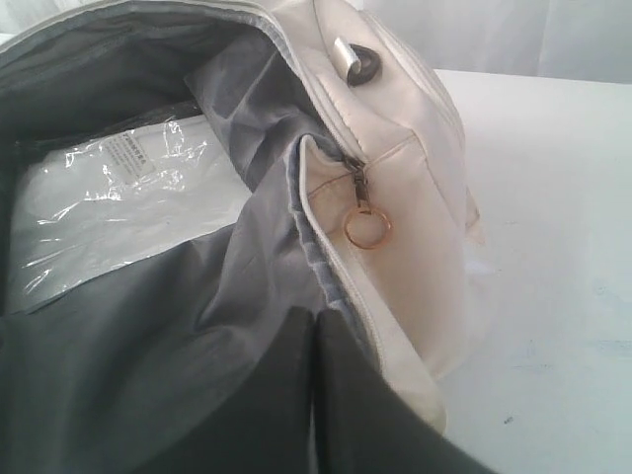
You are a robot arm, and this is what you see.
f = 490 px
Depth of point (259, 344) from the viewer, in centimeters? 30.8 centimeters
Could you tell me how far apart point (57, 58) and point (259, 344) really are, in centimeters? 32.5 centimeters
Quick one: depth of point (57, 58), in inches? 17.4 inches
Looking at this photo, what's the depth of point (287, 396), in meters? 0.078 meters
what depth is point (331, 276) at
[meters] 0.206 meters
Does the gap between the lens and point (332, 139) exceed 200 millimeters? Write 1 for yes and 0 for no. 1
